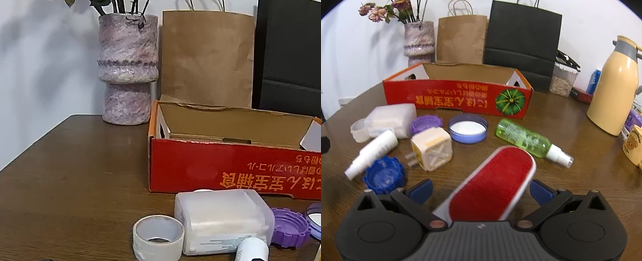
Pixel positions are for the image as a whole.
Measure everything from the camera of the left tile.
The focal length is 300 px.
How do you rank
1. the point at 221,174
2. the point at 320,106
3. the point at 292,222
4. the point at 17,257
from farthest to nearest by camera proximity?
the point at 320,106, the point at 221,174, the point at 292,222, the point at 17,257

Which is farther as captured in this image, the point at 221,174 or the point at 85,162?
the point at 85,162

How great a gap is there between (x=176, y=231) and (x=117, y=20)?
448mm

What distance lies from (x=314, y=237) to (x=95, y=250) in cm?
23.1

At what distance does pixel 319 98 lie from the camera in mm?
580

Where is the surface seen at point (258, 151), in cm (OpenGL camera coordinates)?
(11.4, -2.2, -33.4)

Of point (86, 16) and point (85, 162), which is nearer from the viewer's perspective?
point (85, 162)

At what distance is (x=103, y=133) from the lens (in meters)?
0.58

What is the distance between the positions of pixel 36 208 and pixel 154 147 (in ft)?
0.50

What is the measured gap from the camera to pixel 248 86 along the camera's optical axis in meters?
0.62

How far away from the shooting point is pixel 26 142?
0.79 m

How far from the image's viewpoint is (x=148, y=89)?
646 mm

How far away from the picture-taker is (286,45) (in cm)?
56.3

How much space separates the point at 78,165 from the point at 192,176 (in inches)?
7.07

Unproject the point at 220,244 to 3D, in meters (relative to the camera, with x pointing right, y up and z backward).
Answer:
(0.052, -0.096, -0.238)

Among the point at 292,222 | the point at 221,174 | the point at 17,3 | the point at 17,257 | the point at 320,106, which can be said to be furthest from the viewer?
the point at 17,3

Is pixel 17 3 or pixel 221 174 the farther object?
pixel 17 3

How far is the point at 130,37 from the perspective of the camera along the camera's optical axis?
57.1cm

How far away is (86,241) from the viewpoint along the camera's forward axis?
10.22 inches

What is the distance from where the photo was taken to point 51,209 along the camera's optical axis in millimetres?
310

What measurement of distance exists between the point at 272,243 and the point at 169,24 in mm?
525

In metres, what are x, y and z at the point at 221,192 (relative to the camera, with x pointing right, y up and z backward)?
(0.060, -0.059, -0.279)

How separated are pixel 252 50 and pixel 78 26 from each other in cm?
41.4
